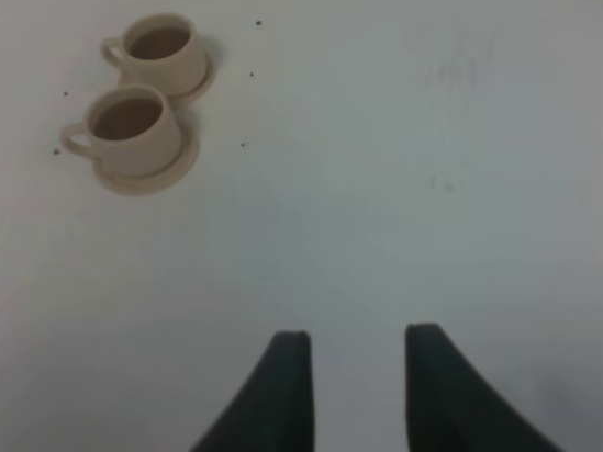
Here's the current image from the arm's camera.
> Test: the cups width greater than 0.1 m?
no
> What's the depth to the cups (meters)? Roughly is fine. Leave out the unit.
0.46
